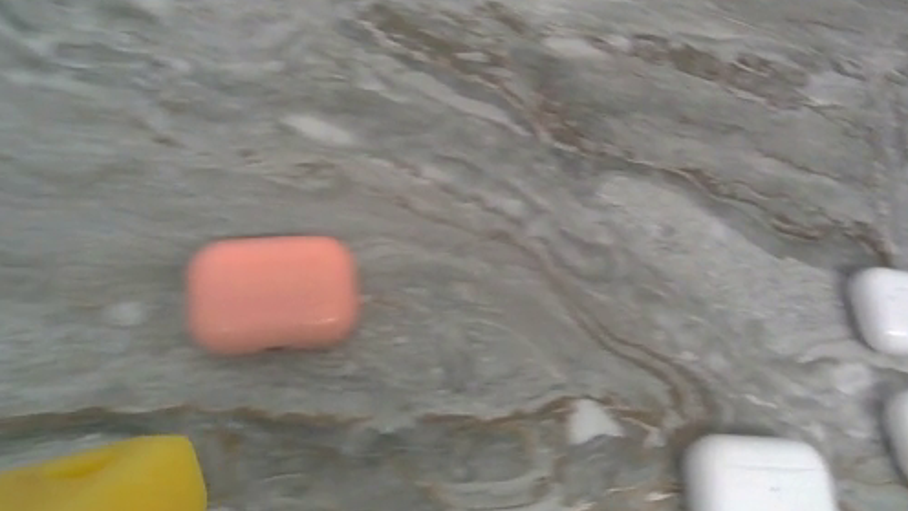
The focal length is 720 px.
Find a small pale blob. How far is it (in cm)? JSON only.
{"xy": [590, 416], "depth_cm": 28.8}
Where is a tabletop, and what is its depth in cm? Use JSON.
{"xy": [559, 8], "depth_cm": 43.3}
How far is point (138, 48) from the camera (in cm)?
33.2
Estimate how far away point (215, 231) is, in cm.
29.0
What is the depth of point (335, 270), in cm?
27.3
